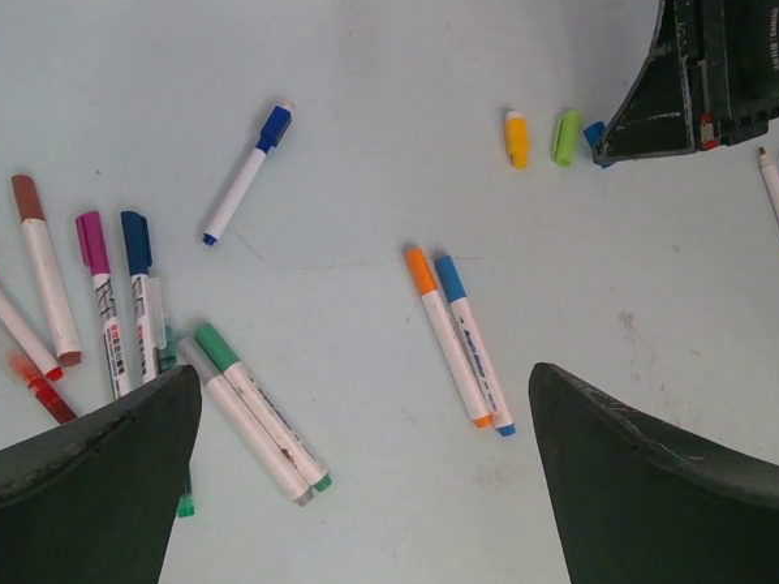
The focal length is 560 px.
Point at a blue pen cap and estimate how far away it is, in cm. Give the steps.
Location: (133, 223)
Endpoints: (132, 211), (141, 272)
Apparent size = √((141 - 132)² + (272 - 211)²) = 62 px
True size ≈ 3.8 cm
Depth = focal length · true size / apparent size = 560 · 3.8 / 62 = 34.3 cm
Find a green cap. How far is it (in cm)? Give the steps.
Location: (206, 336)
Endpoints: (200, 327), (229, 365)
Apparent size = √((229 - 200)² + (365 - 327)²) = 48 px
True size ≈ 2.9 cm
Depth = focal length · true size / apparent size = 560 · 2.9 / 48 = 33.8 cm
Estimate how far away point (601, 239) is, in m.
0.401
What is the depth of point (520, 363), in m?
0.374
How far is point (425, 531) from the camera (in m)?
0.343
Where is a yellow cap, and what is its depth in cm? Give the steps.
Location: (517, 145)
Endpoints: (516, 111), (516, 168)
Apparent size = 168 - 111 = 57 px
True size ≈ 4.1 cm
Depth = focal length · true size / apparent size = 560 · 4.1 / 57 = 40.3 cm
